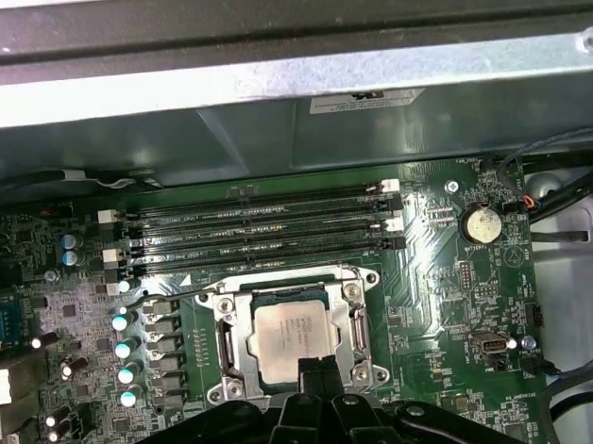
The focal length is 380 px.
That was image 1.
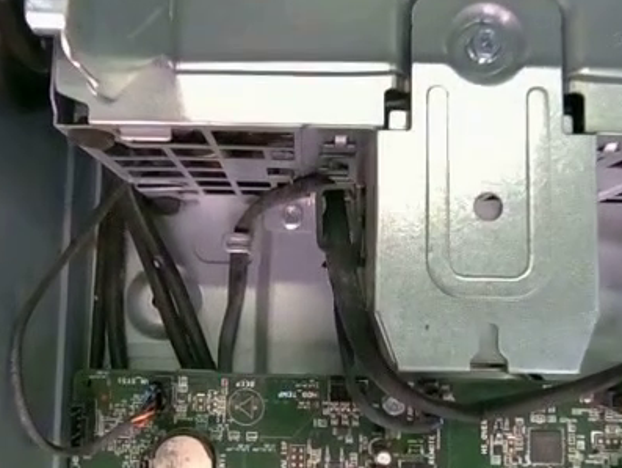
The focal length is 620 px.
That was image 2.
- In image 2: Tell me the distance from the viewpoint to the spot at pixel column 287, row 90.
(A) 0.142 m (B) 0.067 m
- A
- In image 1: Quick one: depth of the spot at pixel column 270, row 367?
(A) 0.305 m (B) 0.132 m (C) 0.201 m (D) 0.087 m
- C
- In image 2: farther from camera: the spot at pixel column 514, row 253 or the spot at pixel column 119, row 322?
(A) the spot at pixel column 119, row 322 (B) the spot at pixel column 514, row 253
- A
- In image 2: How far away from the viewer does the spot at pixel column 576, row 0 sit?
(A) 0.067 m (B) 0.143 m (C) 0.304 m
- B
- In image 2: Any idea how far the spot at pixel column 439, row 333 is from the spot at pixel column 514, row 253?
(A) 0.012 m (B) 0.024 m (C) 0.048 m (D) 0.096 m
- B
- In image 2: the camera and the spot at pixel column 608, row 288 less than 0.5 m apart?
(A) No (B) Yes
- B
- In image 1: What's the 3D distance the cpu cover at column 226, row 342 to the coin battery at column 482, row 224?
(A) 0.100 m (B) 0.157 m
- B
